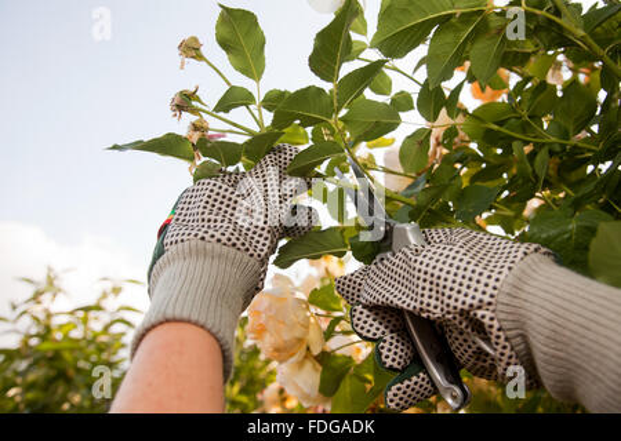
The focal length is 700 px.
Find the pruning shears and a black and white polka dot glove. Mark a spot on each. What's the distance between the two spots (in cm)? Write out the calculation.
Pruning shears: pixel (414, 323), depth: about 47.2 cm
Black and white polka dot glove: pixel (224, 247), depth: about 49.6 cm
Offset across the image: about 14.2 cm
Depth offset = 49.6 - 47.2 = 2.4 cm
Total distance = sqrt(offset across the image^2 + depth offset^2) = sqrt(14.2^2 + 2.4^2) = 14.4 cm
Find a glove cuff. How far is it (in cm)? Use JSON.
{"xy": [202, 291], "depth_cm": 45.4}
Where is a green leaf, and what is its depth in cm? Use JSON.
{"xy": [162, 146], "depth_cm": 50.0}
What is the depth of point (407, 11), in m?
0.472
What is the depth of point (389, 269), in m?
0.484
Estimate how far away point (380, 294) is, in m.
0.480
